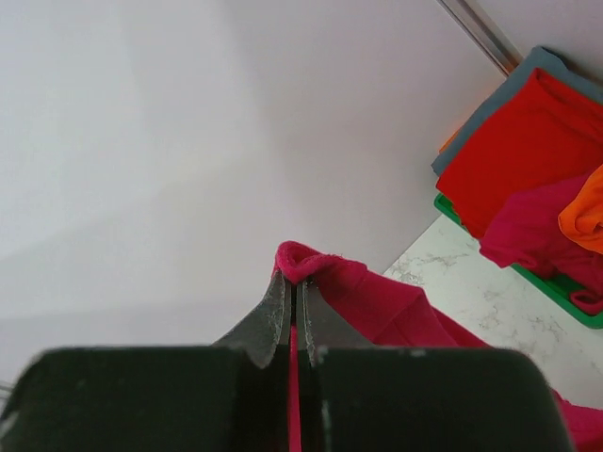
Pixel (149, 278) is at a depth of 767 millimetres.
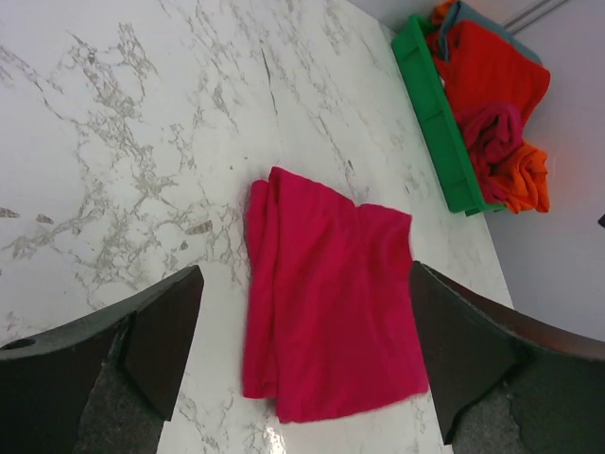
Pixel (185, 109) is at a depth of 327 millimetres.
